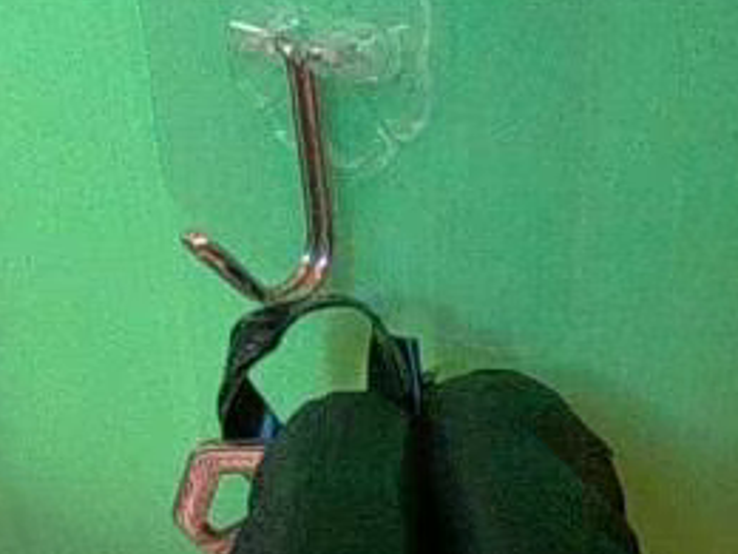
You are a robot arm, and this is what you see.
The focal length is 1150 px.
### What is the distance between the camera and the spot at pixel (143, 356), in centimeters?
approximately 14.6 centimetres

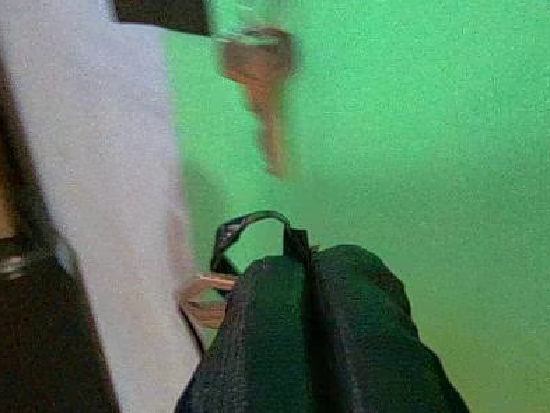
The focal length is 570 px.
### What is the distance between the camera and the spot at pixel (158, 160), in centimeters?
approximately 31.7 centimetres

